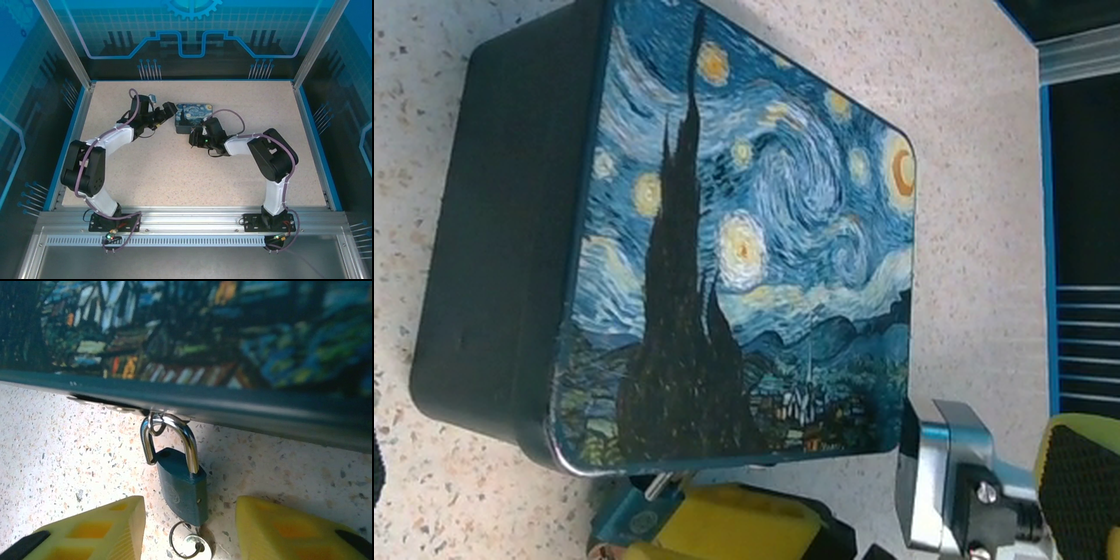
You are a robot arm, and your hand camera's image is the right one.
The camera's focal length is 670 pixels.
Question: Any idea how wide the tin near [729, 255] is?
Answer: 12.8 cm

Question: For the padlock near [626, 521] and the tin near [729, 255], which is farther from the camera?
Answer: The padlock

